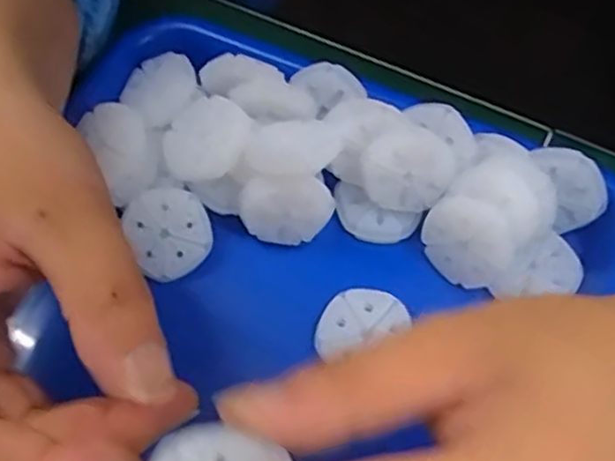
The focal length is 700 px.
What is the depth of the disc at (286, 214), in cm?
28.5
